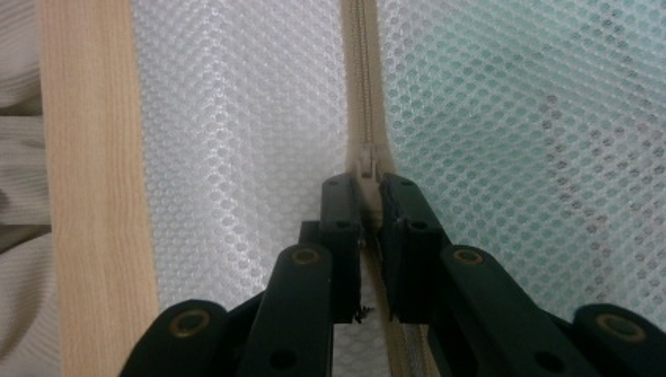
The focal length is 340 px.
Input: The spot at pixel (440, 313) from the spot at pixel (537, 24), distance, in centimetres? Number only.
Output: 10.7
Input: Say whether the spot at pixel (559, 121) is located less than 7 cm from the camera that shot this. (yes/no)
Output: no
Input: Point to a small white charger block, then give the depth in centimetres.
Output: not visible
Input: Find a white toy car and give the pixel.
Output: no white toy car visible
